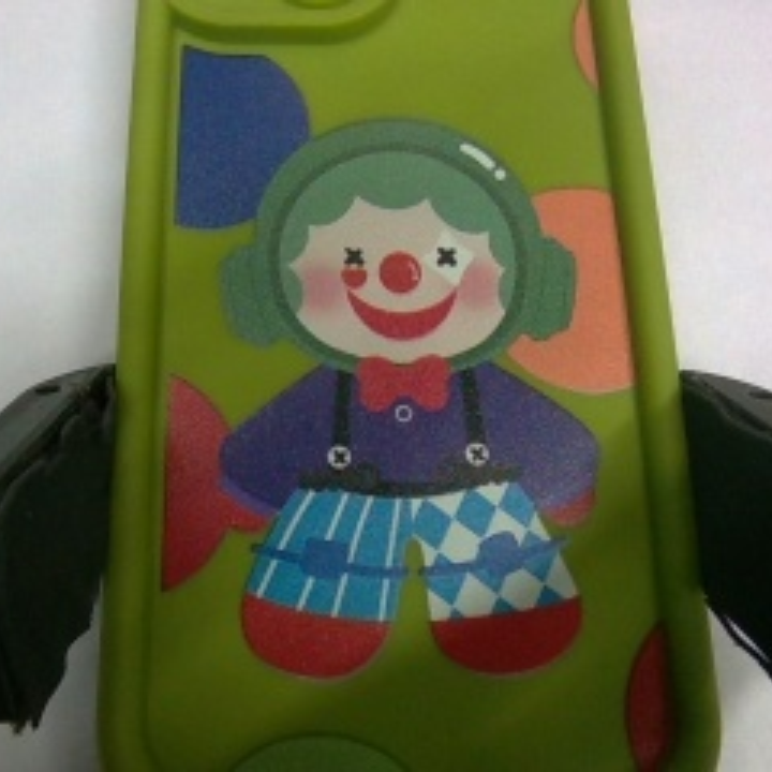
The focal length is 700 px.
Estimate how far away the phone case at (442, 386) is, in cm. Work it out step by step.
Physical span ~ 6.8 cm
Edges: (120, 386), (677, 386)
Span in the image = 677 - 120 = 557 px
Distance from the camera = focal length * physical span / span in the image = 700 * 6.8 / 557 = 8.5 cm
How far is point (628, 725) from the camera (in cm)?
7.8
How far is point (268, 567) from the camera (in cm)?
8.1
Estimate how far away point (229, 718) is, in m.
0.08
